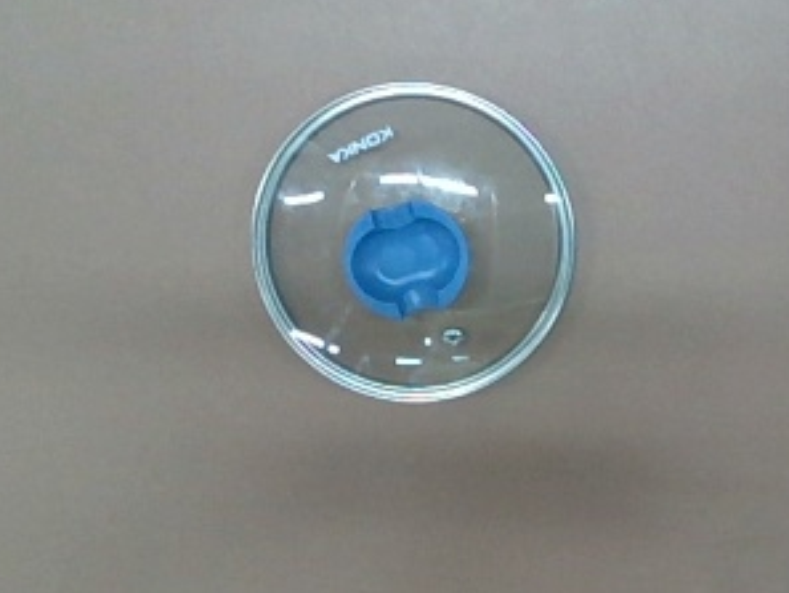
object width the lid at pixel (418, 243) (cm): 17
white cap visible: No.
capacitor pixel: No capacitor in this image.
